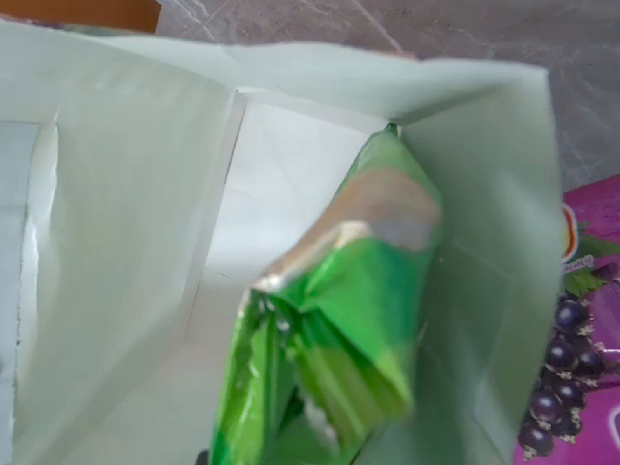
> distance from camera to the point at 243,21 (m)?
Estimated at 0.511 m.
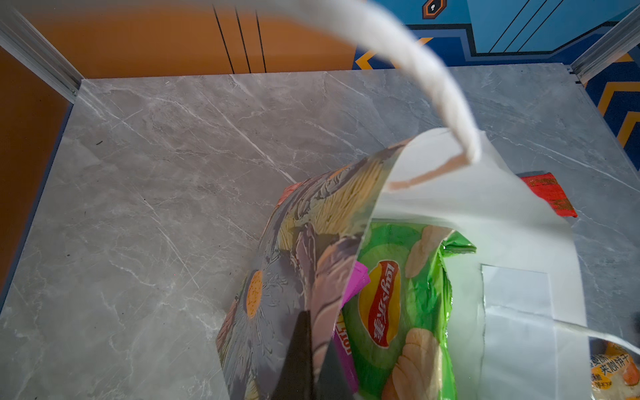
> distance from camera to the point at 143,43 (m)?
Estimated at 0.437 m.
